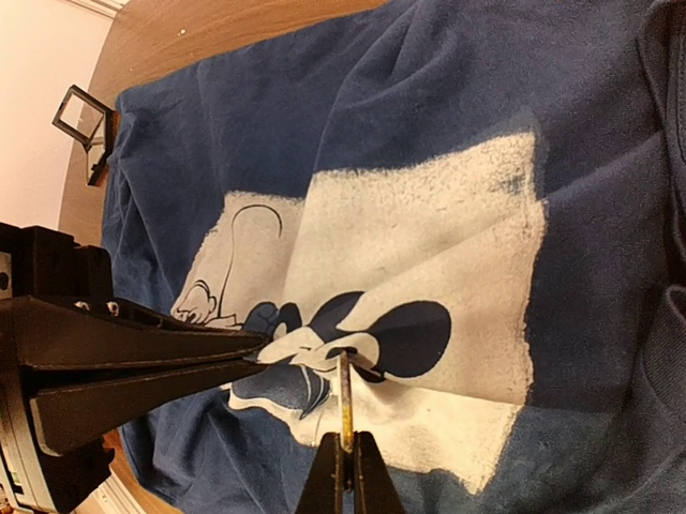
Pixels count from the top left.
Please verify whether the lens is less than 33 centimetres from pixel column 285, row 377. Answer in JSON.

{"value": true}

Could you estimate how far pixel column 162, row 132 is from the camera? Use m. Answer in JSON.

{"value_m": 0.265}

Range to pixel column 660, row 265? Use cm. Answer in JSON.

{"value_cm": 9.3}

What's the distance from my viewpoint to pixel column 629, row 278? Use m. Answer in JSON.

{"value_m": 0.098}

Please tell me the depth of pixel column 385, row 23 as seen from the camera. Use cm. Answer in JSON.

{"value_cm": 16.4}

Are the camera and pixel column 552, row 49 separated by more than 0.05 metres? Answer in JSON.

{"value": true}

